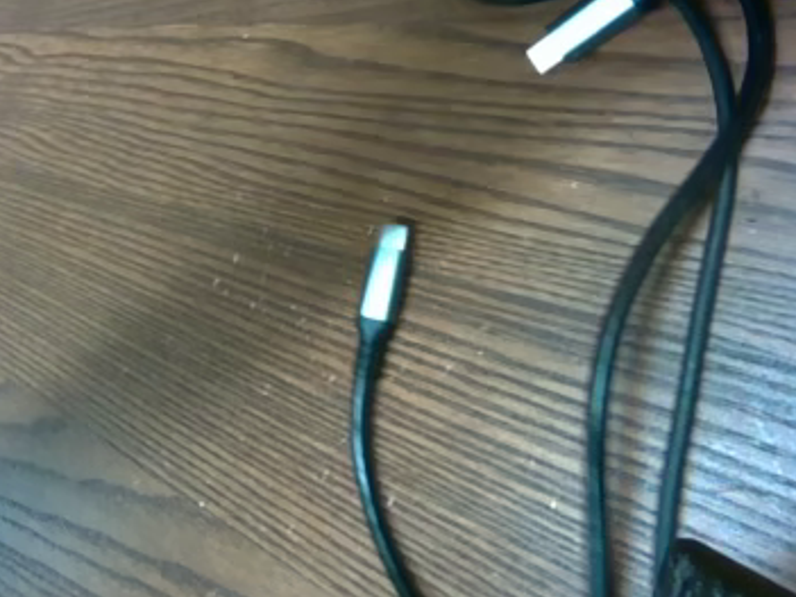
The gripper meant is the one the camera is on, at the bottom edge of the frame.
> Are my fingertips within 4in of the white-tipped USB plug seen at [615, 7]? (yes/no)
no
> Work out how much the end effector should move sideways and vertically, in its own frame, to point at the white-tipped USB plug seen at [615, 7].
right by 3.1in / up by 2.5in
